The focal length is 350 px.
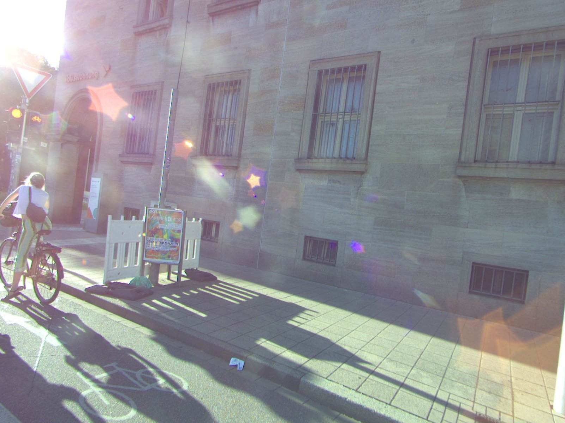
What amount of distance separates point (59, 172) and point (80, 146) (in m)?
1.33

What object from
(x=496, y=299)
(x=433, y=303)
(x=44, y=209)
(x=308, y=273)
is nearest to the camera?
(x=44, y=209)

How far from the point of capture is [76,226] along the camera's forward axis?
13.6 meters

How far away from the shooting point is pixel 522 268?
5.57 m

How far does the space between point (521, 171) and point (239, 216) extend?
594 cm

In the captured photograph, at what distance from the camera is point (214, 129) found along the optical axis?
9890 millimetres

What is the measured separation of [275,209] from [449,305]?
13.5 ft

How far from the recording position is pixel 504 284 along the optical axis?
5766 mm

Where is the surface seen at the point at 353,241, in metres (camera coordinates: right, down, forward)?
(1.46, 0.61, 7.15)

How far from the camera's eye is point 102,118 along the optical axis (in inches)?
490

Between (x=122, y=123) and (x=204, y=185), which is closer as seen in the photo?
(x=204, y=185)

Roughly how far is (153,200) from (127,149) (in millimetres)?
2144

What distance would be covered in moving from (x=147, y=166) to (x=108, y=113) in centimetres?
291

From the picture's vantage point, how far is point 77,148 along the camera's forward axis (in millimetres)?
14338

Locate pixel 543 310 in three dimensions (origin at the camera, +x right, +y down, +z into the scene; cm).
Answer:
(413, 151, 538)

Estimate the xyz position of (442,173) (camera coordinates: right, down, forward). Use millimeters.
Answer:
(2924, -669, 6326)

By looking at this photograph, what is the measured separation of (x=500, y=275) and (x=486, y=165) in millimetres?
1843

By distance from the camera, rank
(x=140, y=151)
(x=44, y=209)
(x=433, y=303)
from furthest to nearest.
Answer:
(x=140, y=151), (x=433, y=303), (x=44, y=209)

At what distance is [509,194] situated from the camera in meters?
5.74

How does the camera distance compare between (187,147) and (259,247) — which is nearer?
(259,247)

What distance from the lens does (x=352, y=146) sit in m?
7.67

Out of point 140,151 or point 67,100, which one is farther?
point 67,100

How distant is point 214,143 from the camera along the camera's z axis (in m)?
9.44
